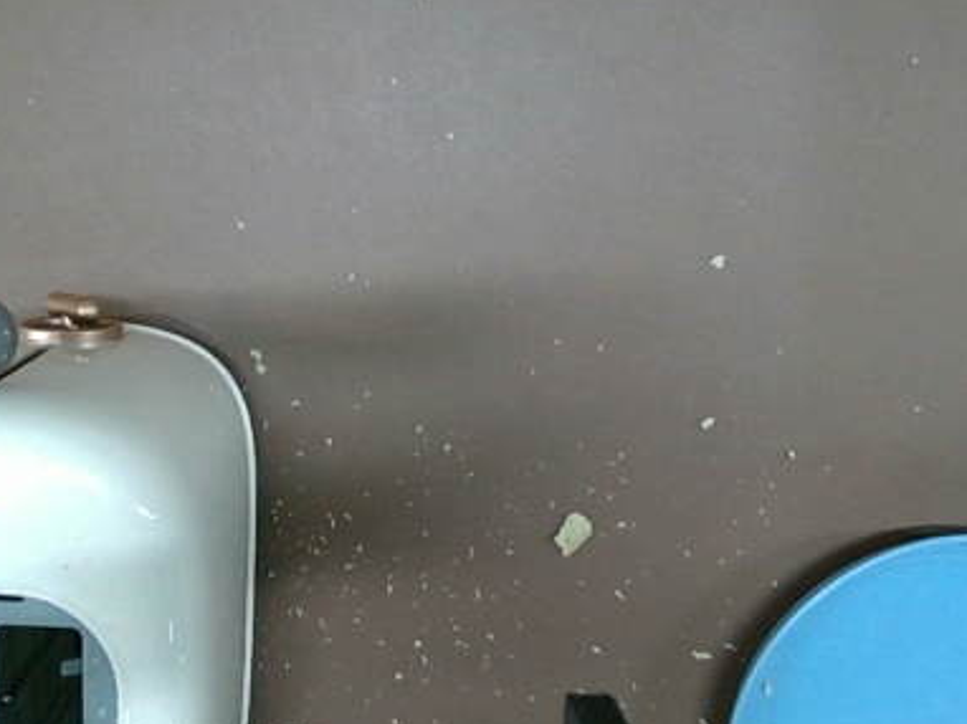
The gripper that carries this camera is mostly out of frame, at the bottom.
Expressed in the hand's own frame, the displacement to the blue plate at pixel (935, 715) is 11 inches to the right, 5 inches down and 10 inches forward.
